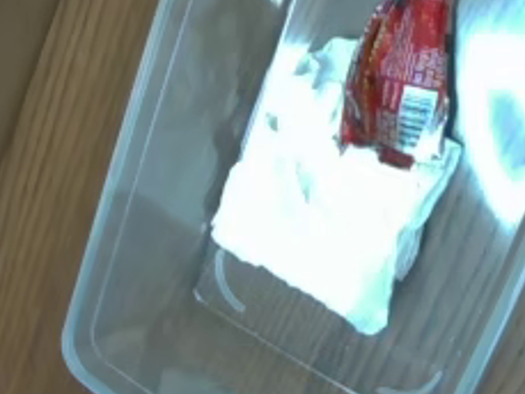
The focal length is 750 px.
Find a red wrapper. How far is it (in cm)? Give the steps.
Location: (395, 111)
Endpoints: (366, 25), (448, 36)
Size in pixels = √((448 − 366)² + (36 − 25)²) = 83 px
Physical size ≈ 4.0 cm
Depth = focal length × physical size ÷ size in pixels = 750 × 4.0 ÷ 83 = 36.1 cm
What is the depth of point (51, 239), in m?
0.495
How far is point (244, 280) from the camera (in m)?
0.438
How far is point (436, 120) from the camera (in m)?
0.370
